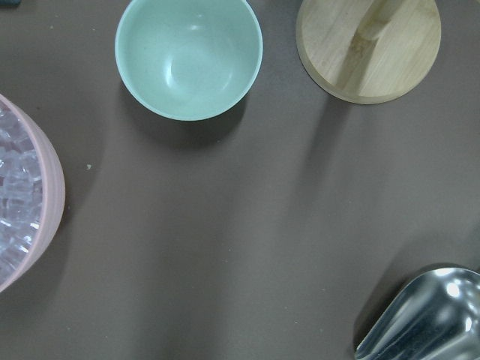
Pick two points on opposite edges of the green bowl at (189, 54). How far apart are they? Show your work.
Real size ~ 13.2 cm
Edge pixels: (116, 60), (261, 60)
Apparent size = 261 - 116 = 145 px
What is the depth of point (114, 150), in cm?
37.1
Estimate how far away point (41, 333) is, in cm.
36.5
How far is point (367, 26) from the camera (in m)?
0.34
